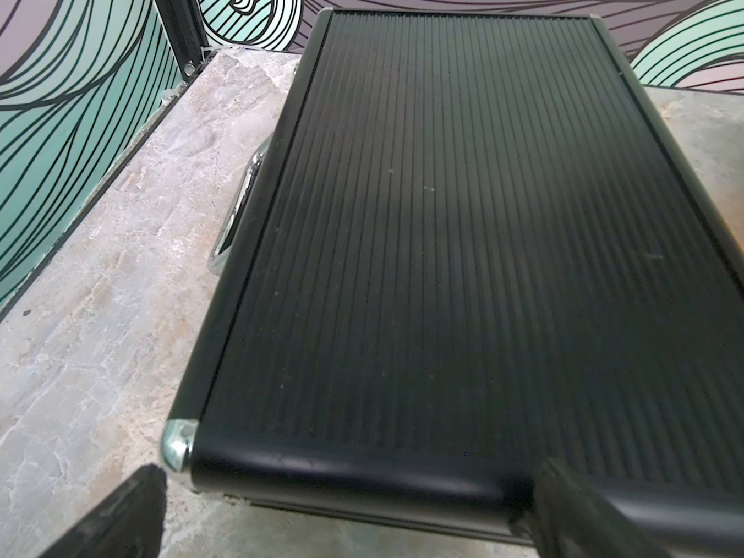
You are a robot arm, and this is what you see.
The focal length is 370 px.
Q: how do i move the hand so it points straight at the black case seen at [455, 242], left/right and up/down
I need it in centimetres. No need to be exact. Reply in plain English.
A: Move 4 cm to the right and 3 cm up to align with the black case seen at [455, 242].
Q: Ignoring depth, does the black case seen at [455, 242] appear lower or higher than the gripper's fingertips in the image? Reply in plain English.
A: In the image, the black case seen at [455, 242] appears higher than the gripper's fingertips.
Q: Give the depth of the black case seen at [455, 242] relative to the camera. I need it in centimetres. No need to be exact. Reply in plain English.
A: Around 15 cm.
